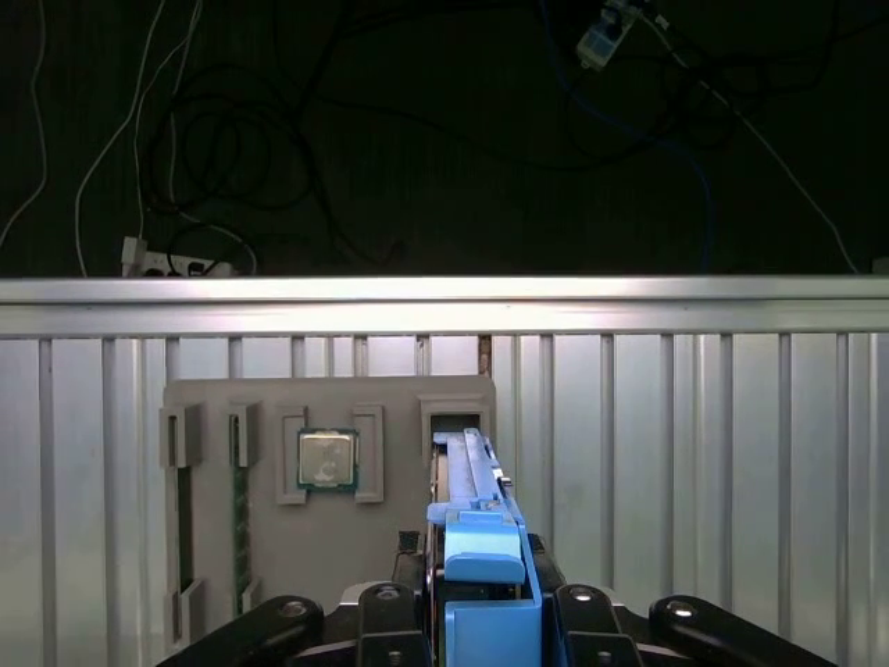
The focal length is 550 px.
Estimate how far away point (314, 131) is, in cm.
117.3
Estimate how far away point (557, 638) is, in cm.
10.5
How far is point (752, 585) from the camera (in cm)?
36.1
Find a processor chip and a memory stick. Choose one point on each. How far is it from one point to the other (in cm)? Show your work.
Processor chip: pixel (327, 457), depth ≈ 32.9 cm
Memory stick: pixel (238, 514), depth ≈ 32.2 cm
Gap across the image ≈ 6.1 cm
Depth gap = 32.9 - 32.2 = 0.7 cm
Total distance = sqrt(gap across the image^2 + depth gap^2) = sqrt(6.1^2 + 0.7^2) = 6.1 cm
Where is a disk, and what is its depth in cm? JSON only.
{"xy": [470, 478], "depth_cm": 19.3}
